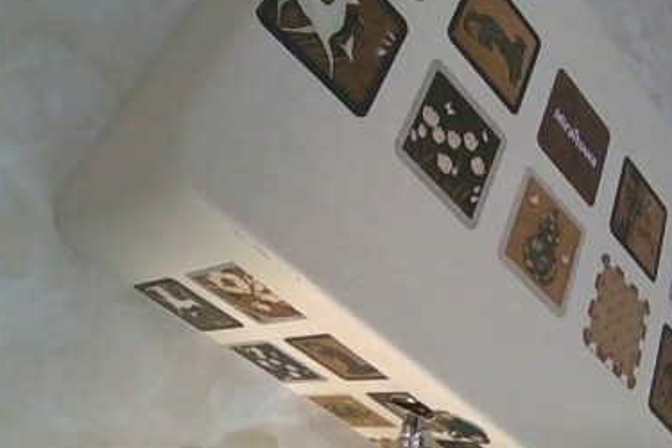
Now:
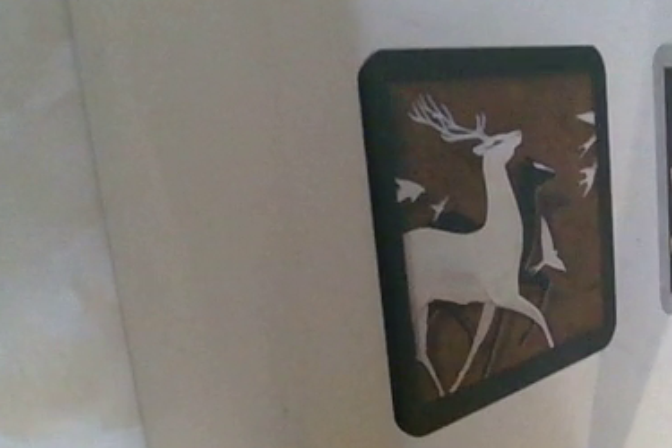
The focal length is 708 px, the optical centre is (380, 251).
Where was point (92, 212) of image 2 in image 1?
[24, 137]
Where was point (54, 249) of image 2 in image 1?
out of view
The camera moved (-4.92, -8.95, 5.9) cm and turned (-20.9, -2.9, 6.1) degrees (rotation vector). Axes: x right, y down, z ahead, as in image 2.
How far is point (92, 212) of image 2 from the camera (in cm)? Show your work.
Same point in image 1: (24, 137)
Lens distortion: small
Without the rotation = (24, 137) rotated by (20.9, 2.9, -6.1) degrees = (1, -107)
Shift in y = -107 - 212 = -319 px
Pixels from centre = -107 - 251 = -358 px
Depth = (focal length × move down - pixels from centre × move ahead) / shift = (708 × (-8.95) - (-358) × 5.9) / (-319) = (-6336.6 - (-2112.2)) / (-319) = -4224.4 / (-319) = 13.2 cm
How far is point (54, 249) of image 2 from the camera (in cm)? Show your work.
Same point in image 1: out of view, so can't triangulate
Estimated depth ≈ 12.8 cm
